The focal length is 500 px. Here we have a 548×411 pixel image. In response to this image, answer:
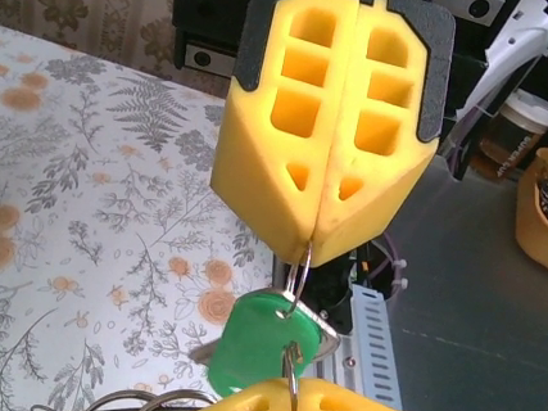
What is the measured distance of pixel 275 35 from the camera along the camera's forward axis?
0.381ft

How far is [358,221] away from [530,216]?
0.67 metres

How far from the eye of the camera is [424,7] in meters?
0.13

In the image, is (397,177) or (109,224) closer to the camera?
(397,177)

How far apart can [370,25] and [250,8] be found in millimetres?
29

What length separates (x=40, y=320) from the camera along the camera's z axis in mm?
398

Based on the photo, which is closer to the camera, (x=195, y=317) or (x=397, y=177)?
(x=397, y=177)

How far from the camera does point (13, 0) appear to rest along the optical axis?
69.4 centimetres

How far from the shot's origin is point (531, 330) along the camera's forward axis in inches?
23.60

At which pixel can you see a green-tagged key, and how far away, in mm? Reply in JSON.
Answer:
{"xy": [263, 344], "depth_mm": 115}

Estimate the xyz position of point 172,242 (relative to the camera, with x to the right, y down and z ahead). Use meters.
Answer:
(-0.101, 0.037, 0.502)

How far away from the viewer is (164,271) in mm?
474

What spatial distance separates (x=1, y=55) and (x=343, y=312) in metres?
0.50

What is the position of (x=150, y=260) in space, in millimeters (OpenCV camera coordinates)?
(-117, 52, 477)

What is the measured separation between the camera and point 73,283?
0.43 metres

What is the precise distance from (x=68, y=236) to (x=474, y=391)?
0.43 meters

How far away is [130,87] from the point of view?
654mm

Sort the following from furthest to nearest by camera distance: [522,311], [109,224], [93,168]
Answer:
[522,311] > [93,168] > [109,224]
